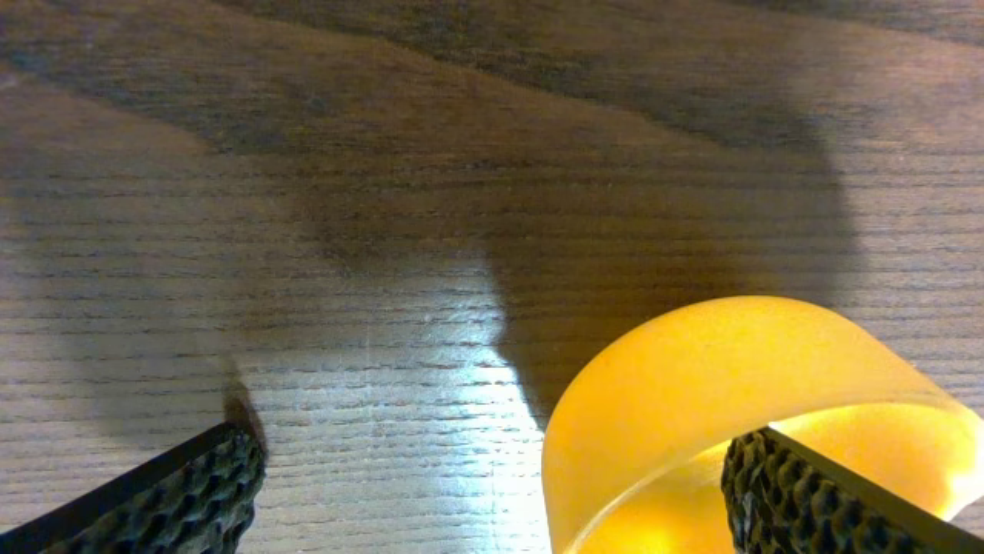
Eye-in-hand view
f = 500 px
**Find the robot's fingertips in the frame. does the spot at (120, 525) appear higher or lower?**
In the frame, the spot at (120, 525) appears lower than the robot's fingertips.

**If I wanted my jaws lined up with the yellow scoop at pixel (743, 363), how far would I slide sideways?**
Maybe 3.4 cm right.

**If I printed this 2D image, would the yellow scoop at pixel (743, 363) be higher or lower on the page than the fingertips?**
In the 2D image, the yellow scoop at pixel (743, 363) appears higher than the fingertips.

